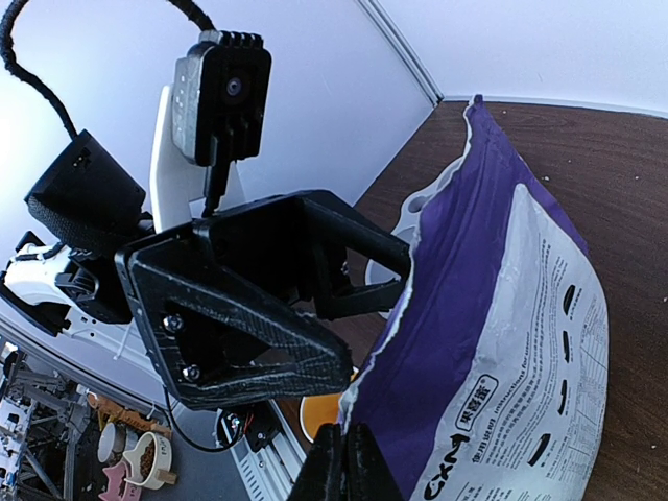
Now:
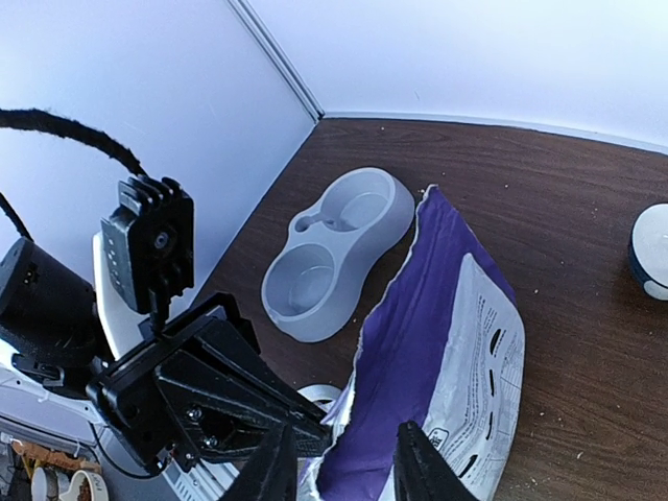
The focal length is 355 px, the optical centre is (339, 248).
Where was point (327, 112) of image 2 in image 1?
[446, 95]
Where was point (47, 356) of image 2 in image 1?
moved
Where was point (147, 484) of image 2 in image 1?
[212, 458]
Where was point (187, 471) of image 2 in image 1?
[255, 450]
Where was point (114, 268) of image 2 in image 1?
moved
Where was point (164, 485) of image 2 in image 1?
[229, 463]
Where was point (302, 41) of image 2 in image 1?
[418, 18]
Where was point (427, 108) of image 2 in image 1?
[551, 92]
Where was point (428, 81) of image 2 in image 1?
[552, 62]
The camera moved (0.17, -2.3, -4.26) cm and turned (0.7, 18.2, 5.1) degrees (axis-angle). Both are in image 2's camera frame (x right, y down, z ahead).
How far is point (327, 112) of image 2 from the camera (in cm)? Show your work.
Same point in image 1: (446, 95)
Lens distortion: too large to triangulate
Depth ≈ 87.2 cm
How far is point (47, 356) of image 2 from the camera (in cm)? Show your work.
Same point in image 1: it moved, so can't triangulate
Depth ≈ 15.9 cm
